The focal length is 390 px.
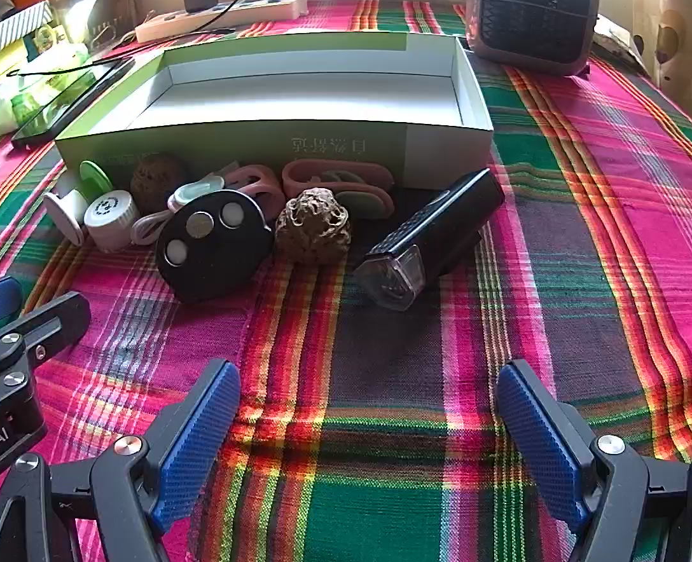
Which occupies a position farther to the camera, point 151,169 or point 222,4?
point 222,4

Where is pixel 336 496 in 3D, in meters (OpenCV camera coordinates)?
(-0.003, 0.060, 0.098)

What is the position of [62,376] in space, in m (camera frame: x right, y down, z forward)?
(-0.113, 0.039, 0.123)

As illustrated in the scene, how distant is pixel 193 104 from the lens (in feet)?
0.83

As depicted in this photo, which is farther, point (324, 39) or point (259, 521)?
point (324, 39)

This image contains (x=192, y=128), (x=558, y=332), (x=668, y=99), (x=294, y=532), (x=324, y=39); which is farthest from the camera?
(x=668, y=99)

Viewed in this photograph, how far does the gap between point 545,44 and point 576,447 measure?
1.055 feet

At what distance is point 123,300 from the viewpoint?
14.5 centimetres

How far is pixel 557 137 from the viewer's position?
0.685 ft

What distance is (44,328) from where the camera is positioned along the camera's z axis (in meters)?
0.11

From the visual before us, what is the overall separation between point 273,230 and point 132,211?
73 millimetres

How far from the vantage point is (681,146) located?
0.700 feet

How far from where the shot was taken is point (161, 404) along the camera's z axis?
0.12 metres

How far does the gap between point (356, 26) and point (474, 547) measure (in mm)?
467

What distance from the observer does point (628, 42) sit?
1.046 ft

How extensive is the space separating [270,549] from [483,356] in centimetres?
9.0

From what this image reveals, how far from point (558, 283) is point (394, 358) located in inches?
2.92

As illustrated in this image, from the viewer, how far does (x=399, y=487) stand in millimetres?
99

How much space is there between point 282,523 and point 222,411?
0.118 ft

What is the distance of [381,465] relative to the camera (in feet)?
0.34

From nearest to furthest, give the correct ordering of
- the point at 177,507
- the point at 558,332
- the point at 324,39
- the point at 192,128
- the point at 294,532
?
the point at 177,507 < the point at 294,532 < the point at 558,332 < the point at 192,128 < the point at 324,39

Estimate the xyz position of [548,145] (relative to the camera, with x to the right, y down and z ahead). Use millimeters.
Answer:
(121, -80, 202)

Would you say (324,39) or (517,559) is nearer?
(517,559)
